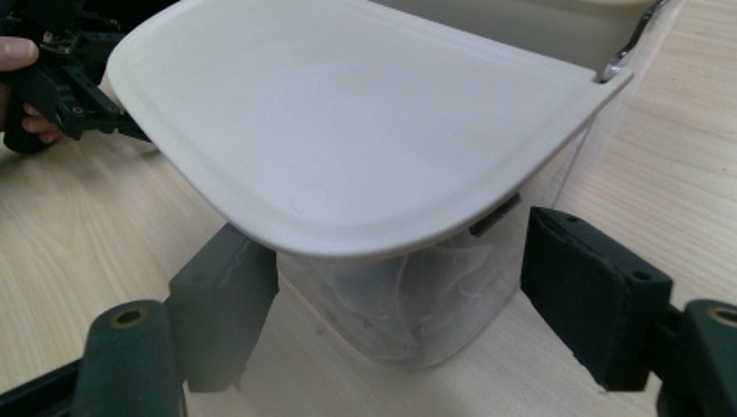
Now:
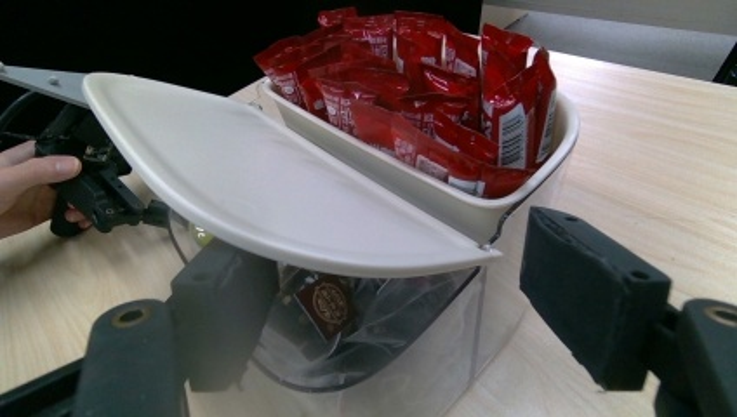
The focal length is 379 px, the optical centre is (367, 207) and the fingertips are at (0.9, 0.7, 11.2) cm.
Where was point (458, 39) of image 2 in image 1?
out of view
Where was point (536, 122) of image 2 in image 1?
out of view
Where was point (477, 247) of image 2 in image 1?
[593, 81]
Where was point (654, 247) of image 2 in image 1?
[702, 159]
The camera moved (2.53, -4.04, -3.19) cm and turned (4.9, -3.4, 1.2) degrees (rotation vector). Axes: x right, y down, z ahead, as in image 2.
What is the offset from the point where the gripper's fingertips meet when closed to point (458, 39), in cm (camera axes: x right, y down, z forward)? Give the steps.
Match in image 1: out of view, so can't triangulate
Depth ≈ 16.1 cm
Right of the camera = (x - centre x) · depth / focal length = (458 - 367) · 16.1 / 379 = 3.9 cm
Down from the camera = (y - centre y) · depth / focal length = (39 - 207) · 16.1 / 379 = -7.1 cm
From the fingertips = (right, down, depth) - fingertips = (3.9, -7.1, 16.1) - (0.9, 0.7, 11.2) = (3.0, -7.8, 4.9) cm
Would closing now pinch that exact spot? no
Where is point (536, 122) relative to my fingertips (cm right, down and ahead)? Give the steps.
Match in image 1: out of view, so can't triangulate
Depth ≈ 13.9 cm
Right of the camera = (x - centre x) · depth / focal length = (536 - 367) · 13.9 / 379 = 6.2 cm
Down from the camera = (y - centre y) · depth / focal length = (122 - 207) · 13.9 / 379 = -3.1 cm
From the fingertips = (right, down, depth) - fingertips = (6.2, -3.1, 13.9) - (0.9, 0.7, 11.2) = (5.3, -3.8, 2.7) cm
Would closing now pinch that exact spot? no
